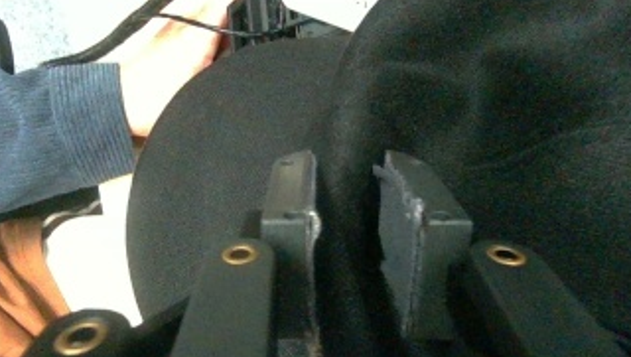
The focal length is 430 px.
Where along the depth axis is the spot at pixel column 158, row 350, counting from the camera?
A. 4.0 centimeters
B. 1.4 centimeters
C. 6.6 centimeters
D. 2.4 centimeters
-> C
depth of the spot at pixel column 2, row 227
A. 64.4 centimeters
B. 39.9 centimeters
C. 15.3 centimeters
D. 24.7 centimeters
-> B
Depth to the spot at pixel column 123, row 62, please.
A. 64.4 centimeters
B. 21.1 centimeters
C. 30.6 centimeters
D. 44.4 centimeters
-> C
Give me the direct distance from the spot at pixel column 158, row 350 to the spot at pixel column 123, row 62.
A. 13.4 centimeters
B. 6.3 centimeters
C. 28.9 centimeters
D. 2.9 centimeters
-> C
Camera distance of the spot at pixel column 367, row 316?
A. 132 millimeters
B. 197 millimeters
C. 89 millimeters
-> C
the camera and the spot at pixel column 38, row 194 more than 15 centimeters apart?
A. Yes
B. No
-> A
